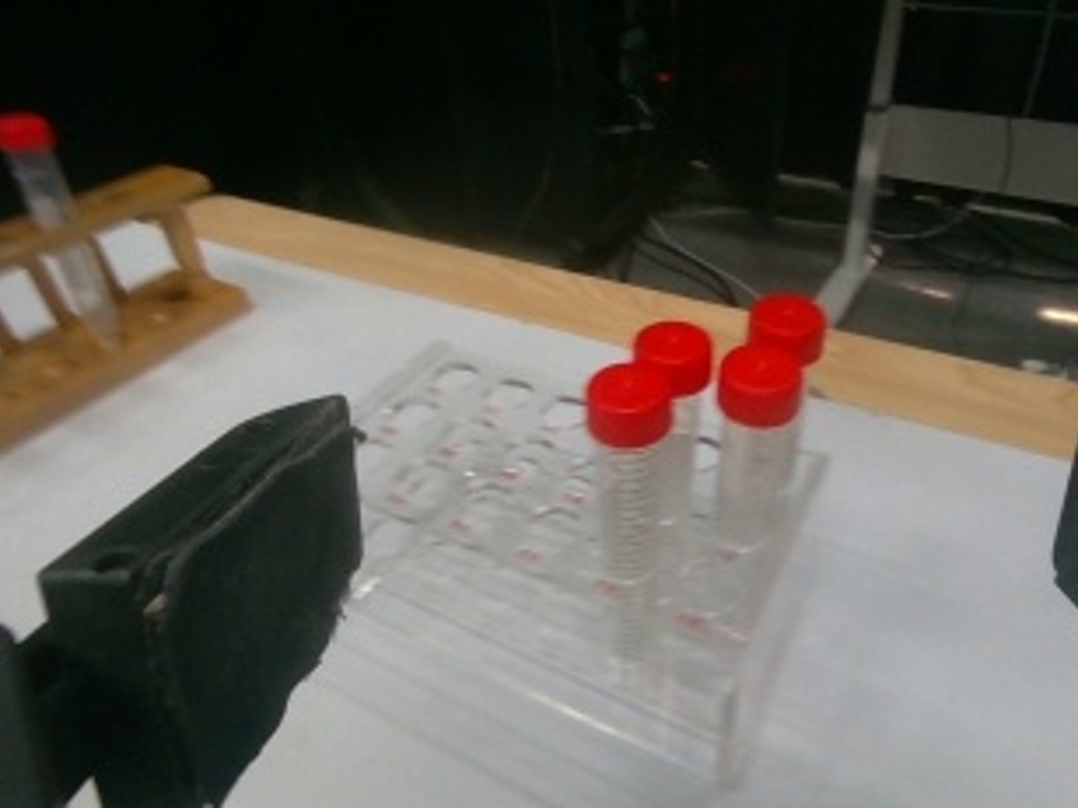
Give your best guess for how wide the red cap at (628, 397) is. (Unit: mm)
approximately 19 mm
